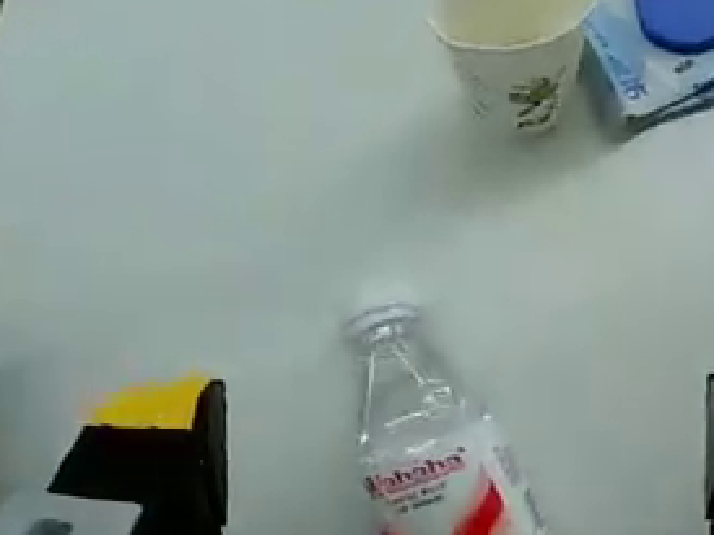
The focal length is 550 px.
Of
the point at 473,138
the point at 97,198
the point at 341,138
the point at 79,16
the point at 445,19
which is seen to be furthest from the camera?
the point at 79,16

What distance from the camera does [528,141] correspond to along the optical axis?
255 mm

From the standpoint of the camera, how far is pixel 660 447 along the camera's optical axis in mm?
196

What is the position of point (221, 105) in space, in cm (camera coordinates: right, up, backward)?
(-8.5, 9.5, -31.9)

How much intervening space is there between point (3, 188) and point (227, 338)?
0.814ft

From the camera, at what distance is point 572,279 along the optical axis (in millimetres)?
229

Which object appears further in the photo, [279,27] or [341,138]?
[279,27]

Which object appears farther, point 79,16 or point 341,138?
point 79,16

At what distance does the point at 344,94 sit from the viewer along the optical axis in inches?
11.63

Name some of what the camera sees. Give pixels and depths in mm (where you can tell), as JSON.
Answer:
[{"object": "paper cup", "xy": [512, 29]}, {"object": "blue disc", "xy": [712, 9], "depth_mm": 231}, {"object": "clear water bottle", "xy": [458, 531]}]

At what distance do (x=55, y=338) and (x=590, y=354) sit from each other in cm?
29.7

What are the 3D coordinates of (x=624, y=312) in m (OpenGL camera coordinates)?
(0.113, -0.024, -0.218)

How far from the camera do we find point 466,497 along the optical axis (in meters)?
0.164

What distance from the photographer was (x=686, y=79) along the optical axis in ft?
0.747

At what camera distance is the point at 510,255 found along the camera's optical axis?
0.241m

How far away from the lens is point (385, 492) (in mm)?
174

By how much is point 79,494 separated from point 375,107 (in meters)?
0.250

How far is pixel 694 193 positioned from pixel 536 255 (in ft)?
0.273
